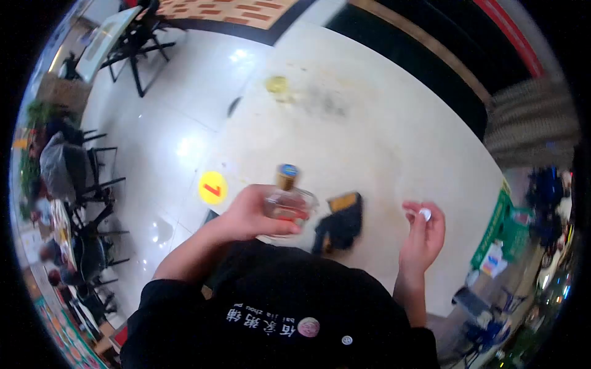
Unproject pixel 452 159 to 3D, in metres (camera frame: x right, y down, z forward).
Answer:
(0.541, -0.099, 0.486)

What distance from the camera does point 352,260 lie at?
1.582ft

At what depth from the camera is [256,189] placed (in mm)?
257

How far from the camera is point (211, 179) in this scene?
1.716ft

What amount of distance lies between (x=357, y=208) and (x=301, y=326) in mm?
388

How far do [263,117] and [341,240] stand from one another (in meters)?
0.984

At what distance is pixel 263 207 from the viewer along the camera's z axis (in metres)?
0.243

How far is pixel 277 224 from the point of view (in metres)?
0.238

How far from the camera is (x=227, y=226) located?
243mm

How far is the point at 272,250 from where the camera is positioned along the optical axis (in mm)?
408

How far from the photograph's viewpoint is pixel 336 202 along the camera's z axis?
0.502 meters

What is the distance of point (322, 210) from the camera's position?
505 mm

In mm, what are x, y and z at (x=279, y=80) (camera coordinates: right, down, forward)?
(-44, -274, 426)

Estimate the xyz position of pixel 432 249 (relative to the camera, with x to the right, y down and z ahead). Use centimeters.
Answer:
(20.6, 9.3, 22.2)
